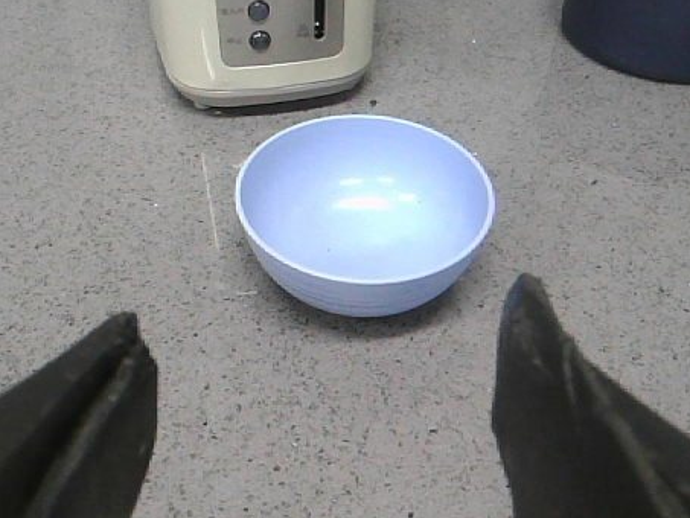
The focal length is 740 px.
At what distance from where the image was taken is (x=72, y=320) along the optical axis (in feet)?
1.27

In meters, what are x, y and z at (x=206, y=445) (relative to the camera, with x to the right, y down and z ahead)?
(-0.061, 0.082, 0.339)

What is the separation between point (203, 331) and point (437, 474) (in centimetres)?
13.6

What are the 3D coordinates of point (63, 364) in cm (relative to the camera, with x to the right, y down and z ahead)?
(-3.5, 1.3, 9.3)

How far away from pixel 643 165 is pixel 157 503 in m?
0.36

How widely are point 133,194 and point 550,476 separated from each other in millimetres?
400

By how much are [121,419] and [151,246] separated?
0.34 meters

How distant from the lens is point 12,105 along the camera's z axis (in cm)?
52.5

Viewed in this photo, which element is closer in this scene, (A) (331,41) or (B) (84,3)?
(A) (331,41)

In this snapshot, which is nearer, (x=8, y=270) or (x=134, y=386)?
(x=134, y=386)

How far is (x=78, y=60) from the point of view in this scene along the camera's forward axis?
0.57 metres

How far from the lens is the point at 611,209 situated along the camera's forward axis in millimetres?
459

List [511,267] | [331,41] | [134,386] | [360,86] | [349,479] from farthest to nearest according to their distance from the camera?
[360,86] → [331,41] → [511,267] → [349,479] → [134,386]

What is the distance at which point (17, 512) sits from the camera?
3.00 inches

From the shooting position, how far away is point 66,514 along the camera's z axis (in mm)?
85

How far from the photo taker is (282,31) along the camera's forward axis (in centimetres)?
47.4

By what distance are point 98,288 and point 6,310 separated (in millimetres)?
46

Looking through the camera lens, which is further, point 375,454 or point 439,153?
point 439,153

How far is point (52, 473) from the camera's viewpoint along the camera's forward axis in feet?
0.27

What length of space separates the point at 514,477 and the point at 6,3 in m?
0.66

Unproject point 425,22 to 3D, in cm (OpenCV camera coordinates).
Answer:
(6.9, -20.4, 63.1)

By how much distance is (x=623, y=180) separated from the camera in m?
0.48

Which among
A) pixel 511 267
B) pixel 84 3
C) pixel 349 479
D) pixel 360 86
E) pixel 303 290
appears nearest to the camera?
pixel 349 479
